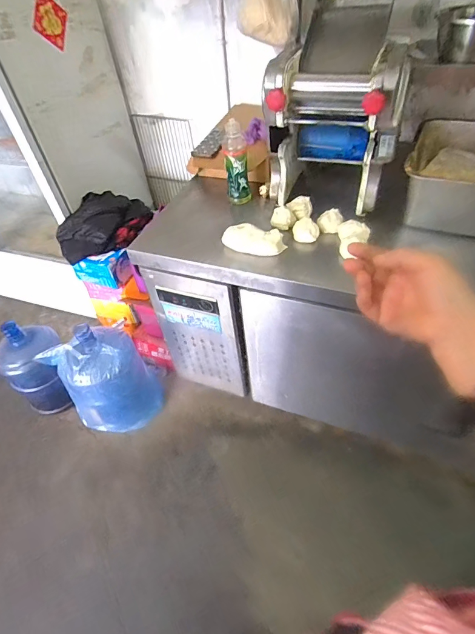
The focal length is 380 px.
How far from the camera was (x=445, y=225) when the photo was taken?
930 millimetres

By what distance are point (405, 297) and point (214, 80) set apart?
138.0 centimetres

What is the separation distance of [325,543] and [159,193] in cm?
162.1

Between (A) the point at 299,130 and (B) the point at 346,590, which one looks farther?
(B) the point at 346,590

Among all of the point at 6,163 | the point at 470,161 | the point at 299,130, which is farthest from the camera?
the point at 6,163

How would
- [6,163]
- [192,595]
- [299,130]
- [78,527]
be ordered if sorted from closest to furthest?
[299,130] < [192,595] < [78,527] < [6,163]

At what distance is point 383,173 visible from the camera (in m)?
0.94

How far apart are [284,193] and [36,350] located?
1.09 meters

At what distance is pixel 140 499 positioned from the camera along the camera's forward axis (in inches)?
52.75

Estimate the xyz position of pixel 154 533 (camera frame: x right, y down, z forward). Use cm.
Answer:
(-28.0, 72.9, 127.5)

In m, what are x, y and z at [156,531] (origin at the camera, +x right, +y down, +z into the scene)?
(-0.275, 0.724, 1.278)

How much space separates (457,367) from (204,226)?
33.79 inches

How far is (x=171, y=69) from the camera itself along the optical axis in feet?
4.79

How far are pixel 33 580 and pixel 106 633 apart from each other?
299mm

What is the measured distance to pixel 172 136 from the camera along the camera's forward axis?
1.64 meters

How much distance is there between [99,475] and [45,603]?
15.43 inches

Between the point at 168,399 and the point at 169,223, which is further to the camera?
the point at 168,399

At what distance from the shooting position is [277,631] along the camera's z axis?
3.643ft

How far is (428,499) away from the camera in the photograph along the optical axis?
1.25 meters

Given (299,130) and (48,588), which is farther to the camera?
(48,588)

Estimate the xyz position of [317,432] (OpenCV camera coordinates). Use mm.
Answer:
(304, 440, 1446)

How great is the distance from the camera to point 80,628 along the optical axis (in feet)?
3.67

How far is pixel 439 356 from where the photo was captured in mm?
363
